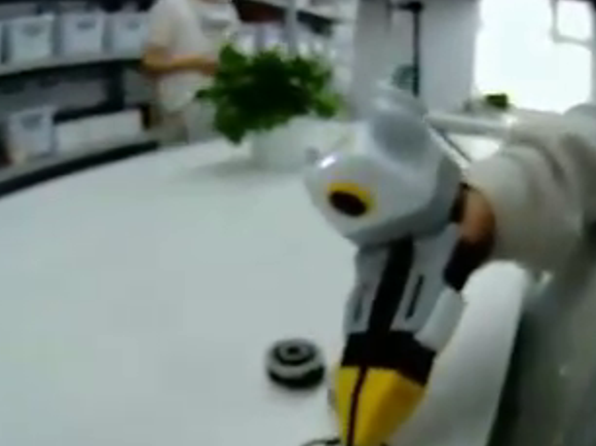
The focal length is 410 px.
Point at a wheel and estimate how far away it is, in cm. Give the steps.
Pixel: (297, 363)
Edge pixels: (265, 364), (324, 364)
Size in pixels = 324 - 265 = 59 px
Actual size ≈ 4.1 cm
Distance from the camera = focal length · actual size / size in pixels = 410 · 4.1 / 59 = 28.5 cm
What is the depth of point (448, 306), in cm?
20.6
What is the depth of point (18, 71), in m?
1.490
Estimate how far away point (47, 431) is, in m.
0.227
